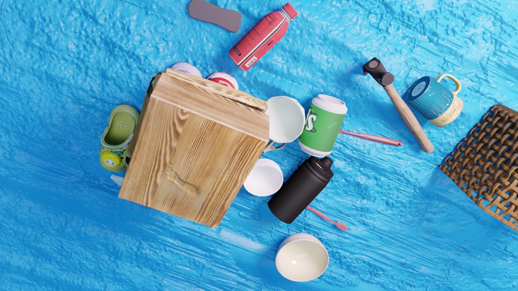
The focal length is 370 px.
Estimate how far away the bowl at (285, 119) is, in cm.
91.3
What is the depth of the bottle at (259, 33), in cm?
84.4
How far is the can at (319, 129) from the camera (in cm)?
91.7
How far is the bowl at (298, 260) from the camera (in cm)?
107.7
